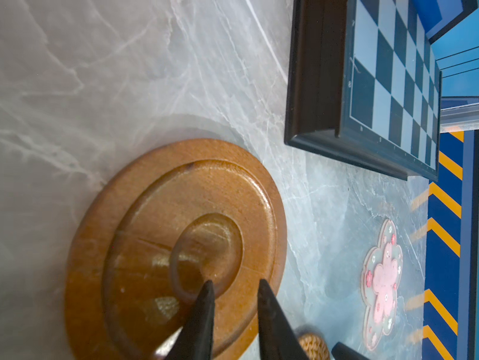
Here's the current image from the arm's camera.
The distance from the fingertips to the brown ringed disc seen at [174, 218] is 4.4 cm.
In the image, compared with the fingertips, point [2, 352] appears lower.
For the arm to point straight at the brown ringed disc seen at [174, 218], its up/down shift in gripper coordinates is 3.4 cm up.
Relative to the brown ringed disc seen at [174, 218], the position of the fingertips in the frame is lower.
